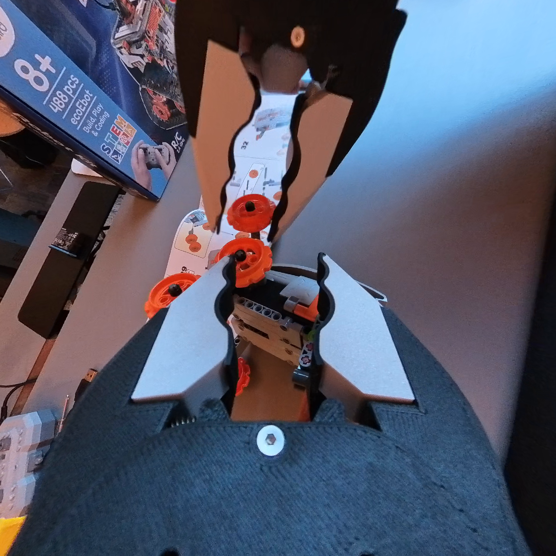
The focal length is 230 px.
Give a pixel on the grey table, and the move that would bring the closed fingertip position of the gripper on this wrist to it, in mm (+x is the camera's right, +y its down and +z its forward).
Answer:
(421,210), offset (136, -49, 68)

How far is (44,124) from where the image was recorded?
0.704 feet

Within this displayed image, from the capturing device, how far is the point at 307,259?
0.804 feet

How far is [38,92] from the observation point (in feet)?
0.672

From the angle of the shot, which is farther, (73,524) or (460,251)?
(460,251)

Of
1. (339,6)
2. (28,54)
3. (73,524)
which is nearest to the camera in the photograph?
(73,524)

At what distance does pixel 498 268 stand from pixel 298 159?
0.609 ft

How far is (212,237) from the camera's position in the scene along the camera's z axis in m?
0.271

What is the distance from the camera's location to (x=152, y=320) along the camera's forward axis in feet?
0.285

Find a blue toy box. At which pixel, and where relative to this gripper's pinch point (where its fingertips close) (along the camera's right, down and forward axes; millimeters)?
(75,99), offset (-197, -160, 74)

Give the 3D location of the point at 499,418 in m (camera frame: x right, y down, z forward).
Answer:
(0.159, 0.101, 0.168)

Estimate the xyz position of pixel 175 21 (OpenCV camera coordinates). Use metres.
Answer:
(-0.042, -0.106, 0.097)

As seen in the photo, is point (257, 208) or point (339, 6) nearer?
point (339, 6)

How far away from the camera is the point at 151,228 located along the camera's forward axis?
1.084ft

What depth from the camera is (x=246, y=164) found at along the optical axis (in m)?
0.299

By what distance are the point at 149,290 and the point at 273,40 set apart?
28.6cm

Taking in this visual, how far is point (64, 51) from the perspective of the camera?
0.694 ft

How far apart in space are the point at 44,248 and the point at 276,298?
0.468m

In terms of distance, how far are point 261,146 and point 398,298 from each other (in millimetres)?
248
